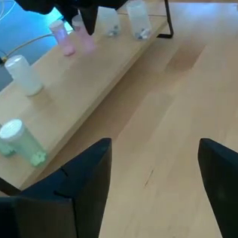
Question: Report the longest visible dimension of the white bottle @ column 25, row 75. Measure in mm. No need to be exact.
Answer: 67

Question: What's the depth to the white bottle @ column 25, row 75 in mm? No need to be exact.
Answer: 382

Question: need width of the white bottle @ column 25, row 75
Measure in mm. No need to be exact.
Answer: 34

